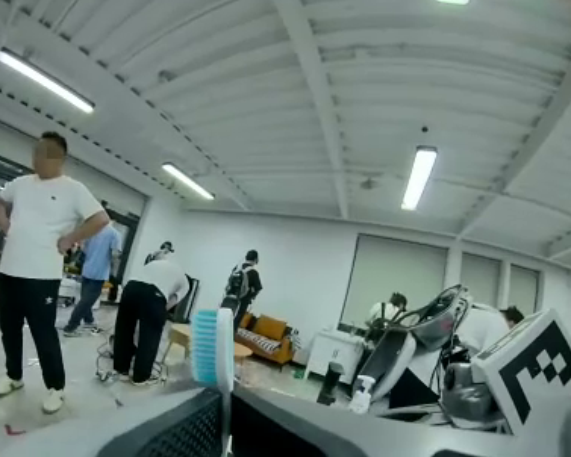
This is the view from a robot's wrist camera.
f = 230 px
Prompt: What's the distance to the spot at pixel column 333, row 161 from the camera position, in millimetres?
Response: 2664 millimetres

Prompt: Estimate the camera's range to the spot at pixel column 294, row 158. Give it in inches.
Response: 122.6 inches

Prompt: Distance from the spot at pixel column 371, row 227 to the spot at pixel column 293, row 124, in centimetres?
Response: 247.5 centimetres

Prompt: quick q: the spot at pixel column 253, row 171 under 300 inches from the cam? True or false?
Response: true

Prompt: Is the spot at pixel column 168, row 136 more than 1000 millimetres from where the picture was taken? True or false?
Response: true

